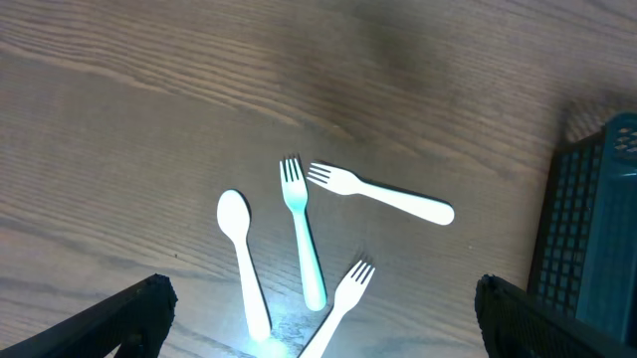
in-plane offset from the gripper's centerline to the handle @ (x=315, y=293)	Left 6 millimeters, down 183 millimeters.
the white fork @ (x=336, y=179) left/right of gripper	Right.
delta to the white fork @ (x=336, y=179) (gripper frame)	Right 17 millimeters, down 82 millimeters, forward 244 millimeters.
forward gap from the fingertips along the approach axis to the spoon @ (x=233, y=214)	225 millimeters.
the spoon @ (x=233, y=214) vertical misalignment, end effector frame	Down 115 millimeters.
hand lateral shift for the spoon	Left 94 millimeters.
